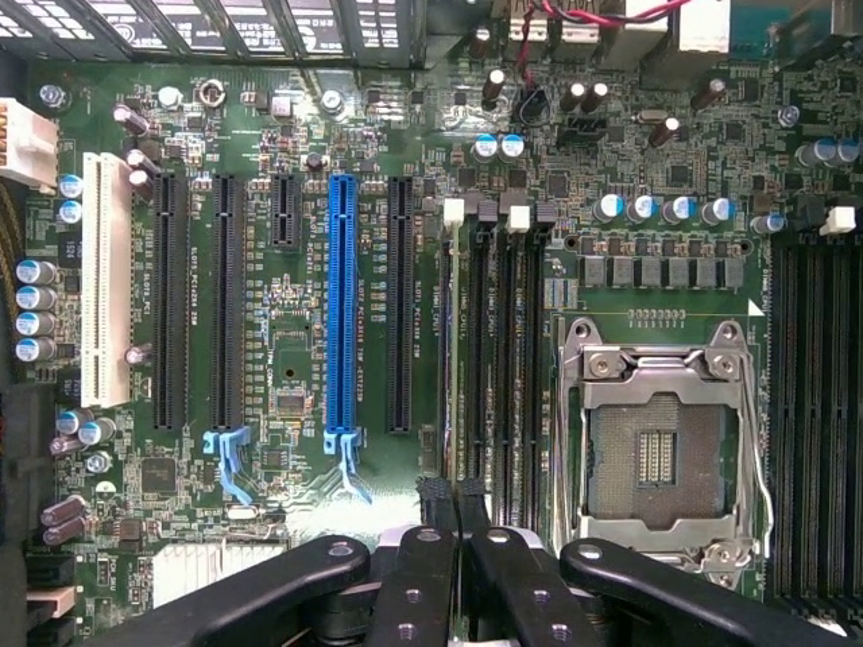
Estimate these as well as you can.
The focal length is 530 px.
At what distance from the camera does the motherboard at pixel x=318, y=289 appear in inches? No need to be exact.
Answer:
Roughly 8 inches
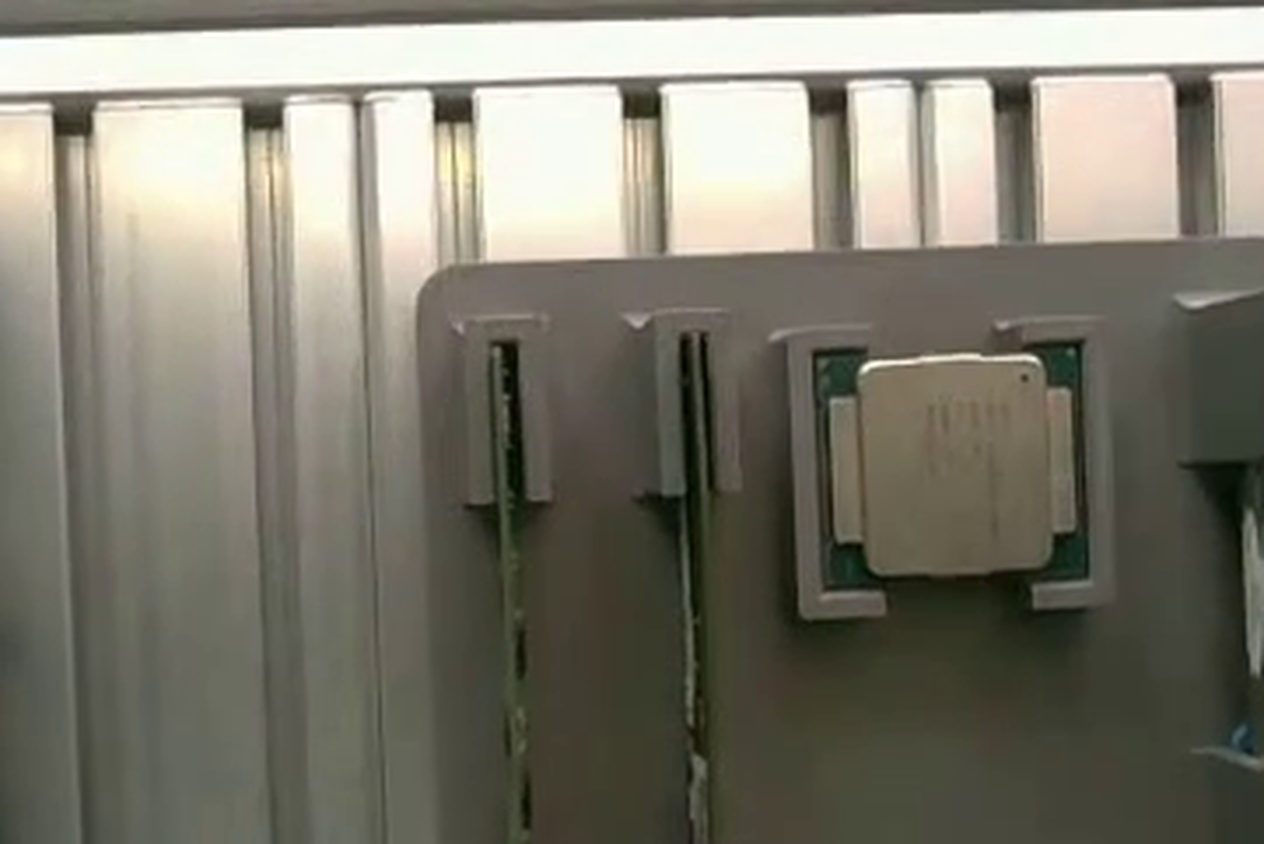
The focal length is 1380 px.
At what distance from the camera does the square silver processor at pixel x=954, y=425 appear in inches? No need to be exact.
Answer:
Roughly 11 inches
